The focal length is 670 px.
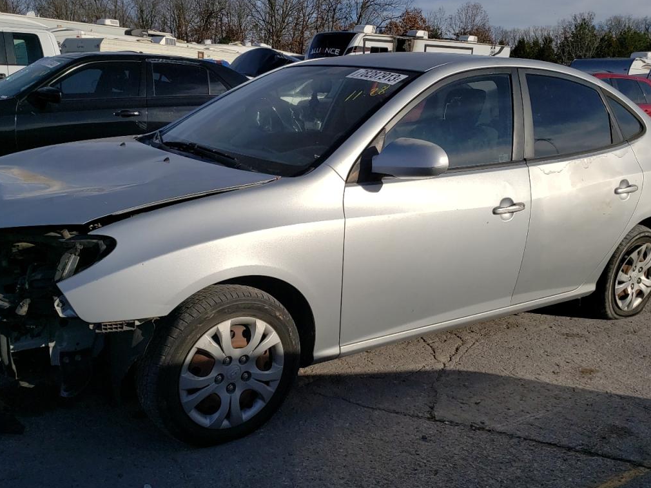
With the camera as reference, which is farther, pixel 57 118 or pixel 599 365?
pixel 57 118

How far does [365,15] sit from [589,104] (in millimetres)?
39574

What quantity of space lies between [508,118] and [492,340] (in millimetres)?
1445

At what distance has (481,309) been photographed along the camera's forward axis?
3.77 metres

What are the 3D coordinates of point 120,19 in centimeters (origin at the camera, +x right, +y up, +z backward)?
(-1556, 1704, -5046)

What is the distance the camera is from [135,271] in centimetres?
257

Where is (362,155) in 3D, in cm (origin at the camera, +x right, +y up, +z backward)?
(18, 42, -320)

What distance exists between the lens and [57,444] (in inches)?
115

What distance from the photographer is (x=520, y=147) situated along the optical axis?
3.81 m

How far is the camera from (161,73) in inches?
299

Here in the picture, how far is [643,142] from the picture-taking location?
14.8 ft

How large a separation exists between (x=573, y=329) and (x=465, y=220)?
165cm

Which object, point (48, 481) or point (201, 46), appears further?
point (201, 46)

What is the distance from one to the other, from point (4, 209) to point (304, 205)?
1319 millimetres

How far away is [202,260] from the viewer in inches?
106

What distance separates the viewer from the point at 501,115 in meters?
3.82

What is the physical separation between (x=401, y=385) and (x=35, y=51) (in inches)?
373

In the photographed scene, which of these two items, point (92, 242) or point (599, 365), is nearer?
point (92, 242)

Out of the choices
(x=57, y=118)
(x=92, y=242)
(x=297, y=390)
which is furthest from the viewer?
(x=57, y=118)

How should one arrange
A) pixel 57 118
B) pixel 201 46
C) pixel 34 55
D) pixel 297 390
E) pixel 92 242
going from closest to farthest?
1. pixel 92 242
2. pixel 297 390
3. pixel 57 118
4. pixel 34 55
5. pixel 201 46

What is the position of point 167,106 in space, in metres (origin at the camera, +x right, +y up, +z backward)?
(-1.76, 1.54, -7.45)

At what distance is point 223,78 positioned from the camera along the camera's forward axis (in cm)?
800

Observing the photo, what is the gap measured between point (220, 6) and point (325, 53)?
32.9 metres
